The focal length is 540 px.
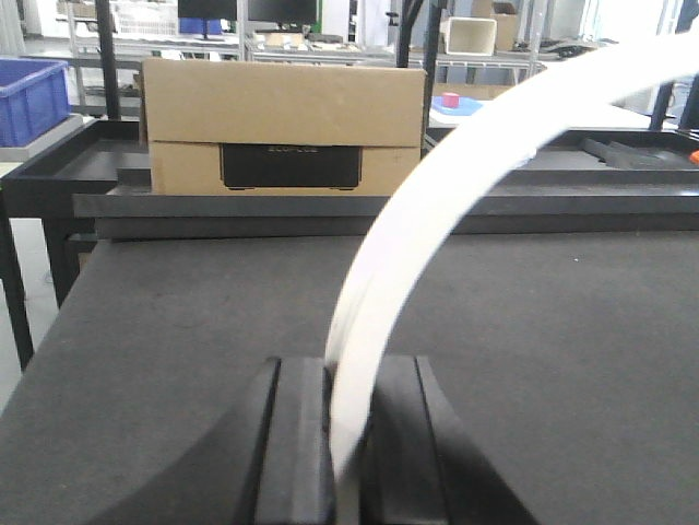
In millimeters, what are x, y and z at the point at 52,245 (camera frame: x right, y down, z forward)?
(-692, 14, 1319)

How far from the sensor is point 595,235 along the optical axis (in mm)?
1019

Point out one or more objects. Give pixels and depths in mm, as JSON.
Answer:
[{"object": "white curved plastic PVC pipe", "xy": [437, 209], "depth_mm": 89}, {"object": "brown cardboard box", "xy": [285, 125], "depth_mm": 886}]

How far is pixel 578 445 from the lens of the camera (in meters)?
0.54

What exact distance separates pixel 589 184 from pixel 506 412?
34.06 inches

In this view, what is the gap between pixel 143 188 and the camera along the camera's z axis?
1081 mm

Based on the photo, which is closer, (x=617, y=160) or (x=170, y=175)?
(x=170, y=175)

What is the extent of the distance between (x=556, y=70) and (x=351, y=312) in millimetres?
53

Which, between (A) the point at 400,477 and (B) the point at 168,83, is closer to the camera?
(A) the point at 400,477

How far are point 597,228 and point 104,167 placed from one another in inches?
47.91

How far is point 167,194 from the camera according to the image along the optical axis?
890 millimetres

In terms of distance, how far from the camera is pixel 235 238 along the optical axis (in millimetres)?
925

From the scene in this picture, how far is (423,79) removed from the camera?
0.90 metres

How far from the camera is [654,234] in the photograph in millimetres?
1040

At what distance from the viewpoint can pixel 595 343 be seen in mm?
698

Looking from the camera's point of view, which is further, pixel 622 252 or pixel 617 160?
pixel 617 160

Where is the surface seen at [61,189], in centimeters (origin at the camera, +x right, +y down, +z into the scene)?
(-61.5, -11.1, 120.9)

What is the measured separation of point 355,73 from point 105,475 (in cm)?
66.5
